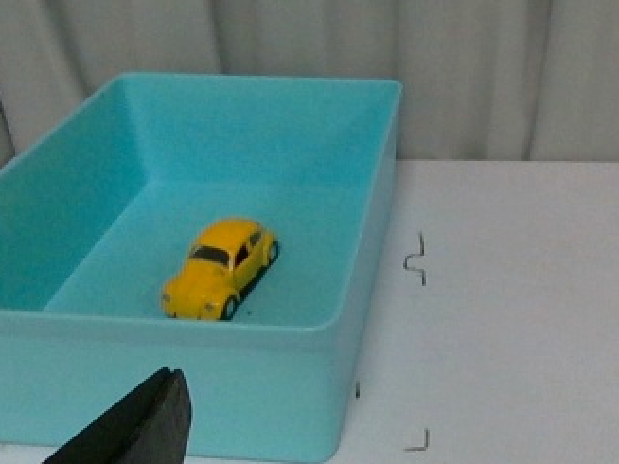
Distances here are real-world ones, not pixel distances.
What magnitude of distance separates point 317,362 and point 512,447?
13.1cm

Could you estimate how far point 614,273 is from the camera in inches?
21.09

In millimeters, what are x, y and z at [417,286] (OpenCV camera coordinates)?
(78, 39, 537)

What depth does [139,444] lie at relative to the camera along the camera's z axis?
0.09 meters

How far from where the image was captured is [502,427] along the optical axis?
1.383ft

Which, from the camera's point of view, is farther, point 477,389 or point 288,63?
point 288,63

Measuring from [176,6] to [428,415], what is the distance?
1.193ft

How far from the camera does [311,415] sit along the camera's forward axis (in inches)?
15.17

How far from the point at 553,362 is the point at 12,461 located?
31.6 cm

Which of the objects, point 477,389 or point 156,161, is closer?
point 477,389

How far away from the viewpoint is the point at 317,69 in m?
0.62

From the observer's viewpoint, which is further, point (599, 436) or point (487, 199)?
point (487, 199)

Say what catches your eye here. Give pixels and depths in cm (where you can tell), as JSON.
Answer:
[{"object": "bin", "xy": [265, 385]}, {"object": "toy", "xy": [220, 271], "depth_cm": 48.0}]

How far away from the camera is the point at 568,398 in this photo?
43.6 centimetres

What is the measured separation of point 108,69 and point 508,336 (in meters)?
0.39

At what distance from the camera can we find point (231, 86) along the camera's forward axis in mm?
604

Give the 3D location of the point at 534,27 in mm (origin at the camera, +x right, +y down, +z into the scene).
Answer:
(177, -161, 574)

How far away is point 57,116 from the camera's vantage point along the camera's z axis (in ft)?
2.14
